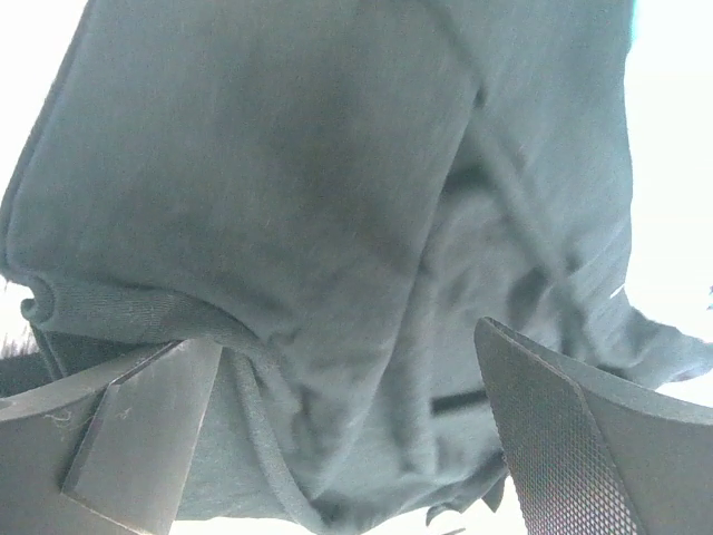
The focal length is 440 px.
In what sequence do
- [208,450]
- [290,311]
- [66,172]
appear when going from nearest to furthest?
[66,172], [290,311], [208,450]

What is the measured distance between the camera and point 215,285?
0.440 feet

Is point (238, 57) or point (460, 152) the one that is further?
point (460, 152)

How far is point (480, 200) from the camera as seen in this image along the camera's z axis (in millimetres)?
175

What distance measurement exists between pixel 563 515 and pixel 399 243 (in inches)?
3.88

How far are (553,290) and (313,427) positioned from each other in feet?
0.483

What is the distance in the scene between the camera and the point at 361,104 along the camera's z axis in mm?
129

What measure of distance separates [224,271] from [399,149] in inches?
2.67

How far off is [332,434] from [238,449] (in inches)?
1.64

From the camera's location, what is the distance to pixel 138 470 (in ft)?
0.305

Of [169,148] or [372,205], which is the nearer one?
[169,148]

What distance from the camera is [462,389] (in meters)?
0.246

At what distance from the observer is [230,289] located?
13.7 cm

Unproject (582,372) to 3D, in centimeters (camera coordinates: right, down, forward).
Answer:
(5.0, 2.2, 9.3)

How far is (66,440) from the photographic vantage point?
70 mm

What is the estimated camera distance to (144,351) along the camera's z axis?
106mm

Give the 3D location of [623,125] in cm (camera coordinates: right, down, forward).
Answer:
(12.2, -6.5, 19.1)

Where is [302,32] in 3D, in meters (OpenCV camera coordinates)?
(-0.012, -0.061, 0.111)

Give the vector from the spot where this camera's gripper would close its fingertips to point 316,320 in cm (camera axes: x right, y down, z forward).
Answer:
(-1.0, 0.0, 1.1)

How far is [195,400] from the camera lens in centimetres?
12.6

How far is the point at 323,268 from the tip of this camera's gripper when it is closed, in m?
0.021

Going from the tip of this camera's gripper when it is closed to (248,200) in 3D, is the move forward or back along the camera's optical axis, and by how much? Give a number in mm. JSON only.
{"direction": "back", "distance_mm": 21}

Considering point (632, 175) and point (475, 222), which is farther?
point (632, 175)

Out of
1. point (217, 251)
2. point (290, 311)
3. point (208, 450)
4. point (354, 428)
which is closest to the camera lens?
point (217, 251)

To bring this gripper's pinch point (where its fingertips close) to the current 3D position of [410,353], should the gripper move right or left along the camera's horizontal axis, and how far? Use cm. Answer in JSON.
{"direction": "right", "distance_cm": 3.1}

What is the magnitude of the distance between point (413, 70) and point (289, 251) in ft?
0.222

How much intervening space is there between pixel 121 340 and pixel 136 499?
4.6 centimetres
